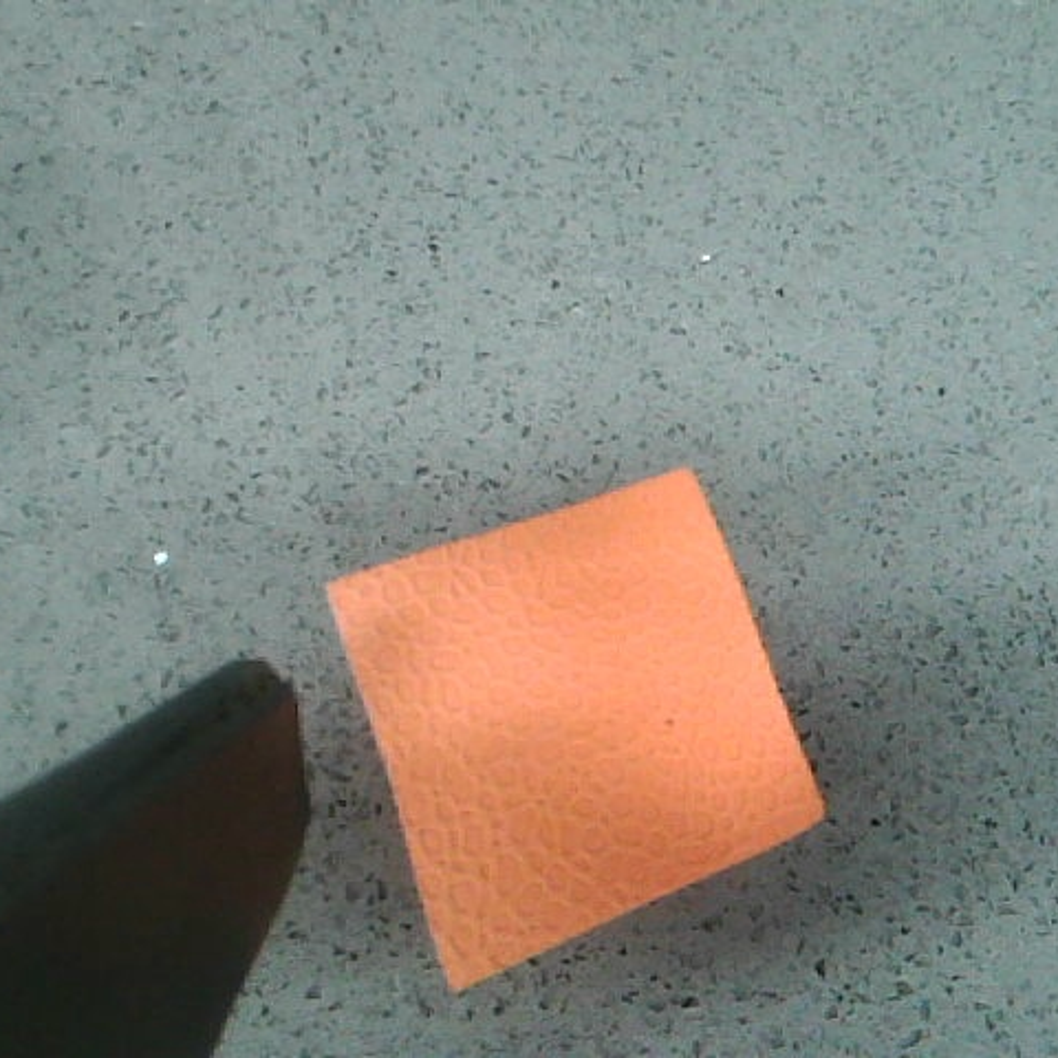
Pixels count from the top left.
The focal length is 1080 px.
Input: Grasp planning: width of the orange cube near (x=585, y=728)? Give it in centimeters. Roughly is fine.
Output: 6 cm.
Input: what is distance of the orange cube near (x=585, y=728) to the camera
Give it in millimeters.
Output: 158 mm.
